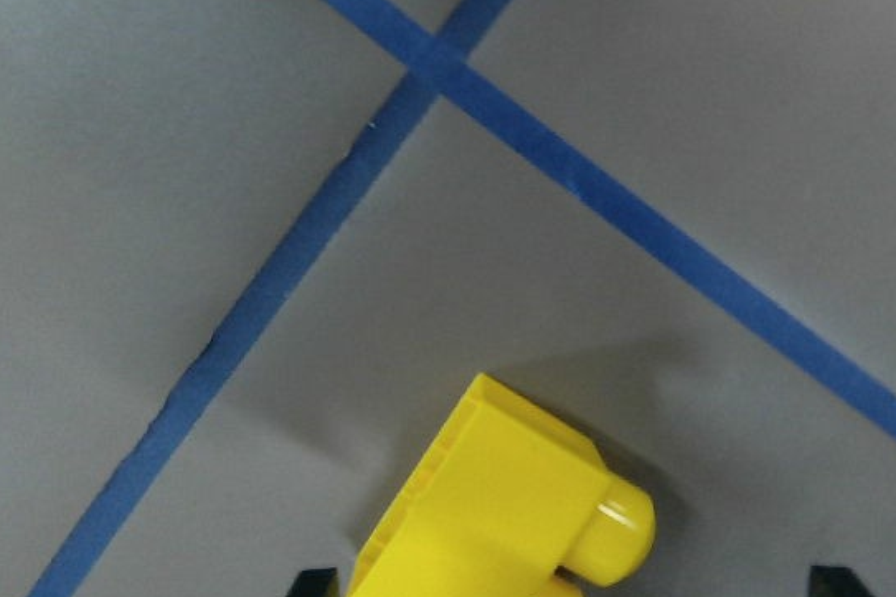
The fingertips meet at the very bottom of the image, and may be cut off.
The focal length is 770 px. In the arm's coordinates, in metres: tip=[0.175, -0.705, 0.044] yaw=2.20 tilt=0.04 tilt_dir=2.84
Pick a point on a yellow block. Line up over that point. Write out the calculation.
Yellow block: at (510, 498)
Where the gripper would land: (568, 540)
Gap right in the picture ≈ -0.013 m
Gap up in the picture ≈ 0.011 m
Picture right, in the arm's axes = (cos(yaw), sin(yaw)) = (cos(2.20), sin(2.20)) = (-0.589, 0.808)
Picture up, in the arm's axes = (-sin(yaw), cos(yaw)) = (-0.808, -0.589)
Move = gap right * picture right + gap up * picture up = -0.013 * (-0.589, 0.808) + 0.011 * (-0.808, -0.589) = (-0.001, -0.017) m
Target = tip + move = (0.175, -0.705) + (-0.001, -0.017) = (0.174, -0.722) m
Length of the move = sqrt((-0.001)^2 + (-0.017)^2) = 0.017 m
Lined up before moving (within 0.02 m)? 0.017 < 0.02, so yes
